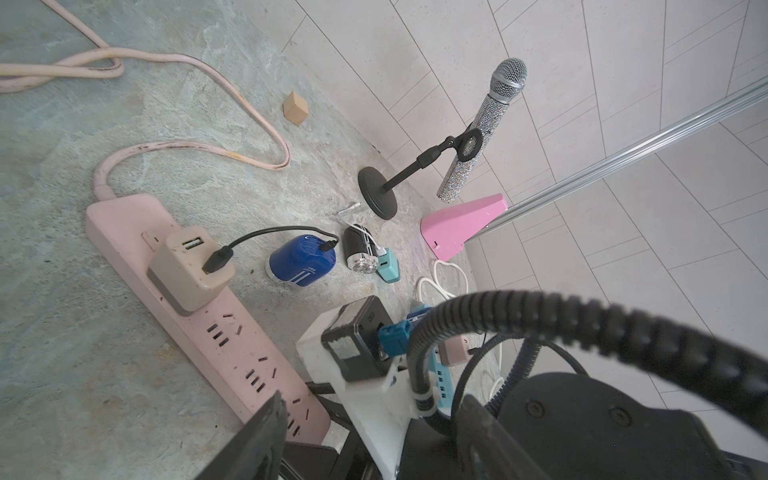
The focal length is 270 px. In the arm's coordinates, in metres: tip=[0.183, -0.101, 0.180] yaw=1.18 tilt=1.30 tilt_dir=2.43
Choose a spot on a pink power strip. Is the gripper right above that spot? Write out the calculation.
Pink power strip: at (220, 337)
Where the gripper would land: (373, 404)
Error right in the picture ≈ -0.005 m
Error up in the picture ≈ 0.065 m
Picture right, in the arm's axes = (cos(yaw), sin(yaw)) = (cos(1.18), sin(1.18)) = (0.381, 0.925)
Picture up, in the arm's axes = (-sin(yaw), cos(yaw)) = (-0.925, 0.381)
Move = error right × picture right + error up × picture up = -0.005 × (0.381, 0.925) + 0.065 × (-0.925, 0.381) = (-0.062, 0.020) m
Goal = tip + move = (0.183, -0.101) + (-0.062, 0.020) = (0.121, -0.081) m
Distance to move = √((-0.062)² + 0.020²) = 0.065 m
Lined up (within 0.02 m)? 0.065 ≥ 0.02, so no
